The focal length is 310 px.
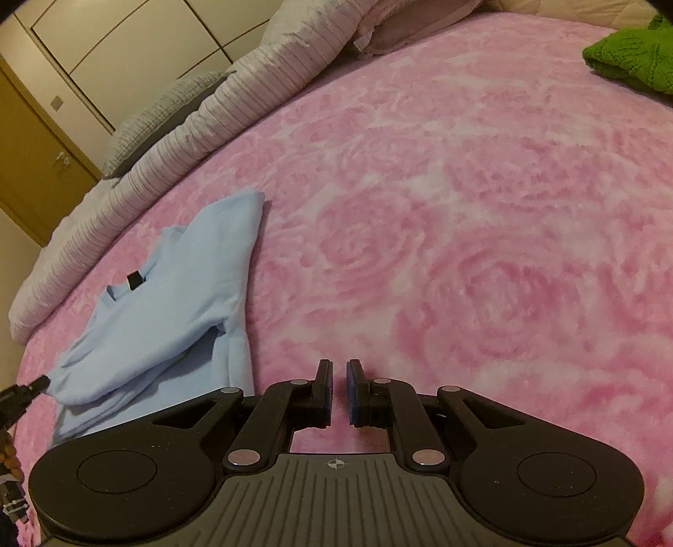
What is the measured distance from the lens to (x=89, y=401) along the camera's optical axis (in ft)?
0.902

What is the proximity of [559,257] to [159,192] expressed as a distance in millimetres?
742

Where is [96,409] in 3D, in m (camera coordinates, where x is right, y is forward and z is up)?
(-0.280, 0.269, -0.137)

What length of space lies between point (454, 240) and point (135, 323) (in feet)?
1.150

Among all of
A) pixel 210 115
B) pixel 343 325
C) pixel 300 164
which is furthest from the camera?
pixel 210 115

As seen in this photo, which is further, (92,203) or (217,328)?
(92,203)

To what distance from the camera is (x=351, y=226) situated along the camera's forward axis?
262mm

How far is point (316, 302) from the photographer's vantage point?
227mm

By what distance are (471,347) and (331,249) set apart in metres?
0.143

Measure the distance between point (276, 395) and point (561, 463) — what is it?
0.078 m

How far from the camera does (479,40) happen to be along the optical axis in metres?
0.409

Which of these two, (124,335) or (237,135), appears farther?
(237,135)

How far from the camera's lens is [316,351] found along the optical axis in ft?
0.655

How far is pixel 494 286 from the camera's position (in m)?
0.165

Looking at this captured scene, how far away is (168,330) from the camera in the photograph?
10.55 inches

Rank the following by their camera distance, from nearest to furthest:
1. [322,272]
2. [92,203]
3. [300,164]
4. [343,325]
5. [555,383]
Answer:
1. [555,383]
2. [343,325]
3. [322,272]
4. [300,164]
5. [92,203]

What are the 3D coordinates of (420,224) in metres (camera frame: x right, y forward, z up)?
(0.062, 0.224, 0.051)

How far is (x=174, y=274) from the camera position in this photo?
0.330 m

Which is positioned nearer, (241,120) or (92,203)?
(241,120)

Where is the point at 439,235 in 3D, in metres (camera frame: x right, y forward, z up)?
(0.072, 0.209, 0.040)

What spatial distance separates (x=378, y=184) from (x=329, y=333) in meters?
0.154

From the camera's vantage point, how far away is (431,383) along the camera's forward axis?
0.152 meters

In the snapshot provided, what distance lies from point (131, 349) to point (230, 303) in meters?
0.155
